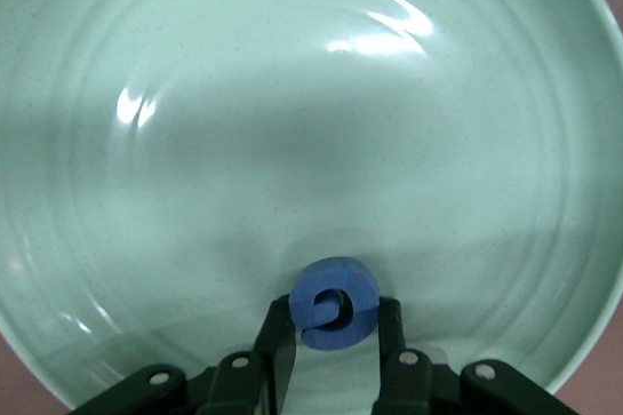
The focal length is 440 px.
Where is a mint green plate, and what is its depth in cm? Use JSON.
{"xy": [338, 116], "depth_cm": 14.1}
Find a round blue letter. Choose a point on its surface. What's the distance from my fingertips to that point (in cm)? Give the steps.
Where the fingertips would meet: at (334, 324), depth ≈ 16.4 cm
Round blue letter: at (334, 303), depth ≈ 14.9 cm
Ahead = object depth - fingertip depth = 14.9 - 16.4 = -1.5 cm
Right of the fingertips ≈ 0.1 cm
Down from the fingertips ≈ -1.3 cm
Total distance = √(ahead² + right² + down²) = √((-1.5)² + 0.1² + (-1.3)²) = 2.0 cm
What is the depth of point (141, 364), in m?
0.15
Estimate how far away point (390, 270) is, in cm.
15.1
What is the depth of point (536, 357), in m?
0.14
